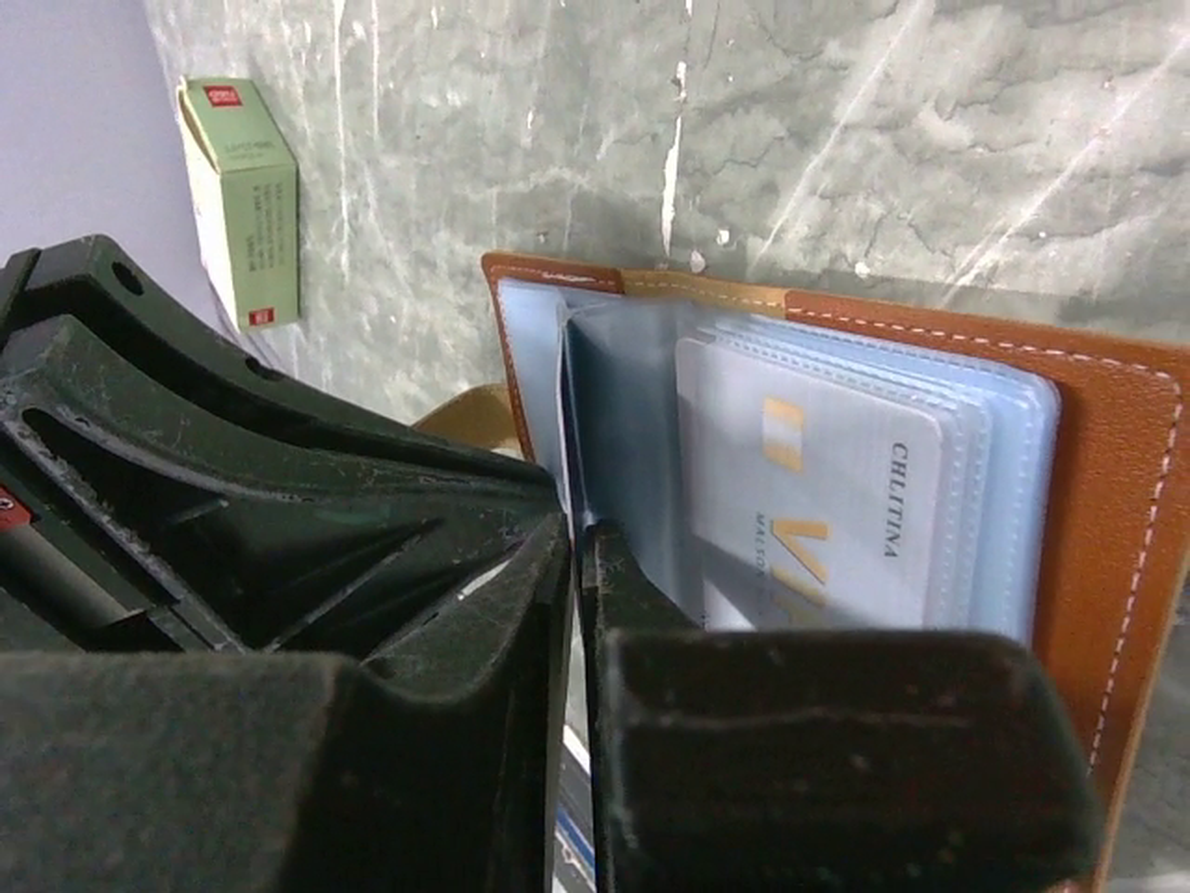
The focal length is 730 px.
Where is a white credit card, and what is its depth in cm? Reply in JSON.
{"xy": [811, 473], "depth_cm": 11.3}
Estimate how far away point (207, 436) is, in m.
0.135
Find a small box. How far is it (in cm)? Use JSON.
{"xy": [242, 166], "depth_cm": 30.1}
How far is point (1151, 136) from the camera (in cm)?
7.6
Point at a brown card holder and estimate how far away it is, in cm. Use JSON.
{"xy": [1118, 525], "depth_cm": 8.5}
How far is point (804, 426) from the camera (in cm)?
11.1
